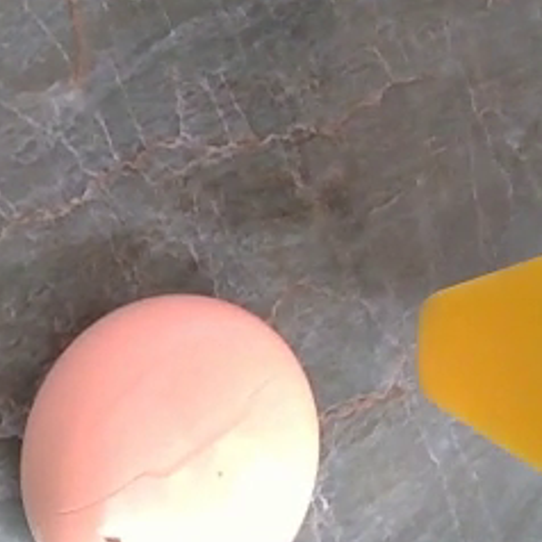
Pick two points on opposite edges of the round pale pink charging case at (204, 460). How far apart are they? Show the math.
Actual size: about 4.4 cm
Edges: (21, 460), (317, 460)
Size in pixels = 317 - 21 = 296 px
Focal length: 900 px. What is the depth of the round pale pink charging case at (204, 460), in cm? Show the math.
Distance = focal length * actual size / size in pixels = 900 * 4.4 / 296 = 13.4 cm
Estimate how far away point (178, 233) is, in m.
0.151
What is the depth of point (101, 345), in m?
0.126
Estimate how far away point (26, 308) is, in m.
0.136
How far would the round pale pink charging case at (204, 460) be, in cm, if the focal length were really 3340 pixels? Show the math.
Distance = focal length * actual size / size in pixels = 3340 * 4.4 / 296 = 49.6 cm
